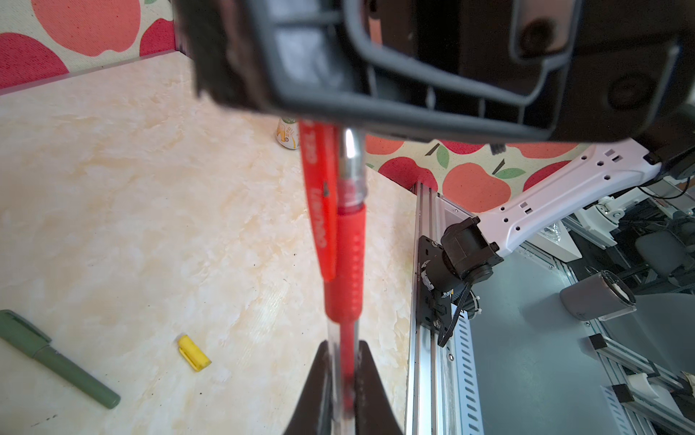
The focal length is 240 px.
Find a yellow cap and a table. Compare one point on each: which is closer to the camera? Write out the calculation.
Yellow cap: at (194, 353), depth ≈ 26.3 cm
Table: at (150, 189), depth ≈ 36.4 cm
Comparison: 26.3 < 36.4
Answer: yellow cap
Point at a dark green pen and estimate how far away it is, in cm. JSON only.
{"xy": [56, 361], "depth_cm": 22.0}
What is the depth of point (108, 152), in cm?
37.1
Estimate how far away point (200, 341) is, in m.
0.28
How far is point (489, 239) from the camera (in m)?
0.37
